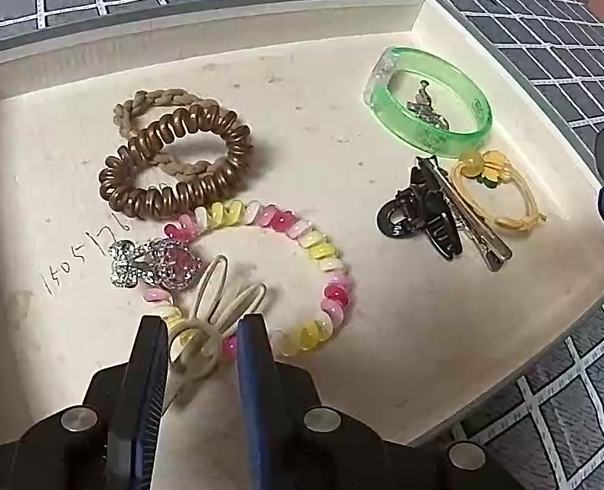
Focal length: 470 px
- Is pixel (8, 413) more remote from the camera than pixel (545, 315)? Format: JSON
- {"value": false}
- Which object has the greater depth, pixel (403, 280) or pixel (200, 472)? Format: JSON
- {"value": "pixel (403, 280)"}
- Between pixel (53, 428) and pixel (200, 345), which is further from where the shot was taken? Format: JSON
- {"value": "pixel (200, 345)"}
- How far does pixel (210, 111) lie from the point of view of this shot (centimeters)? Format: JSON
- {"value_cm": 17.2}
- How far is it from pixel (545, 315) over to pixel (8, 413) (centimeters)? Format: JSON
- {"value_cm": 22.0}
